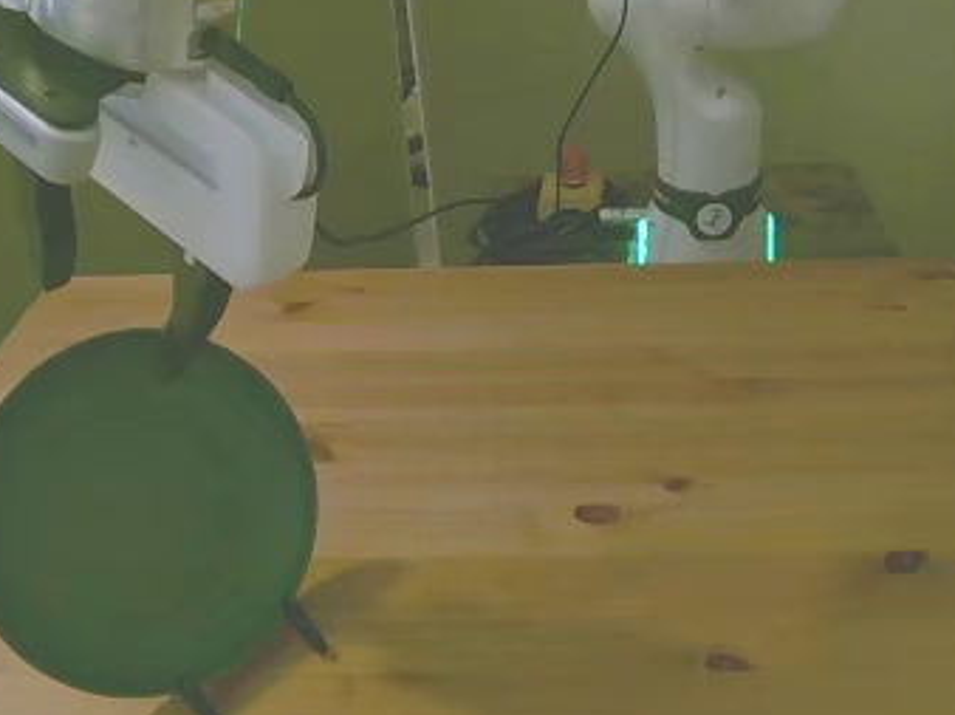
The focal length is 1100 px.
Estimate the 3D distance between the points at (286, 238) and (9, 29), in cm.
15.9
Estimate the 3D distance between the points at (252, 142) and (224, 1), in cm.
5.7
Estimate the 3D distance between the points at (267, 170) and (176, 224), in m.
0.064
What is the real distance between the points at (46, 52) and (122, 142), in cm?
5.5
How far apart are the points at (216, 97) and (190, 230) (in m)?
0.063
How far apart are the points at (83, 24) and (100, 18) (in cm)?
0.8
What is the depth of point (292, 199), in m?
0.455
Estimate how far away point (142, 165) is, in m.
0.471
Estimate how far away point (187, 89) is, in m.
0.438
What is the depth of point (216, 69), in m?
0.443
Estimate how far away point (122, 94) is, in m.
0.463
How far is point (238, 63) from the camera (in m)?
0.433
